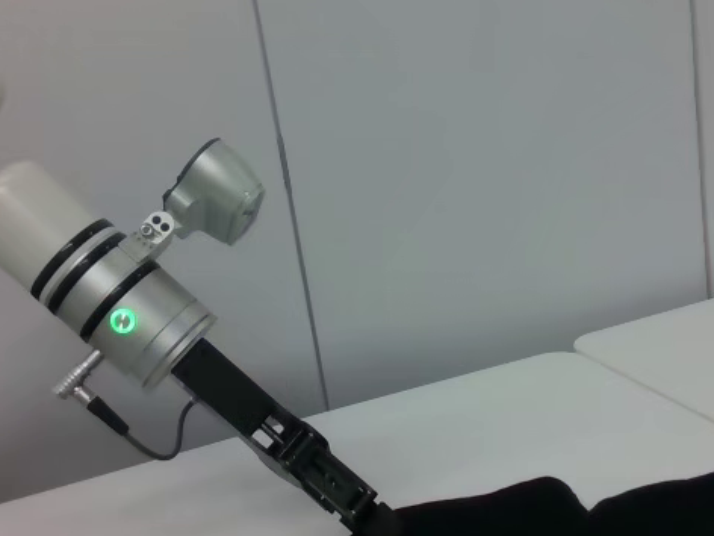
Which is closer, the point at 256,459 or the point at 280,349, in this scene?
the point at 256,459

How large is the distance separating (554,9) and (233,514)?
51.1 cm

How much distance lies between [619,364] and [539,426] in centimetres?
12.8

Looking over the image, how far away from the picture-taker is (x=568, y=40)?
32.63 inches

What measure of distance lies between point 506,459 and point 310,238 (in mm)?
287

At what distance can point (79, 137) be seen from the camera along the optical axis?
76.7 centimetres

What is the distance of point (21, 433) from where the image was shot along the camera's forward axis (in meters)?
0.809

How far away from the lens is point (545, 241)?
2.877 ft

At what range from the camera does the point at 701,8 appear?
2.781 ft

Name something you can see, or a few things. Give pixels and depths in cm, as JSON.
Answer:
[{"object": "pale panelled wall", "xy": [504, 108], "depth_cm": 83.3}]

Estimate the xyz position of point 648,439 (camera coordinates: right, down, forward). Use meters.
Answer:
(0.203, 0.119, 0.637)

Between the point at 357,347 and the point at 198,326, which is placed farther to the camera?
the point at 357,347

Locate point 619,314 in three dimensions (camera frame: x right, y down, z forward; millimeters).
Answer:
(264, 46, 915)

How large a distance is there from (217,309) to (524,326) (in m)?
0.297

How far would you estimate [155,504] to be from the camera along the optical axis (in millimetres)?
677

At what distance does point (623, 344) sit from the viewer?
0.819 m

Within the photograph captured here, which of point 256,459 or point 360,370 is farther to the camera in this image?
point 360,370

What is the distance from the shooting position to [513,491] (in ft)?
1.943
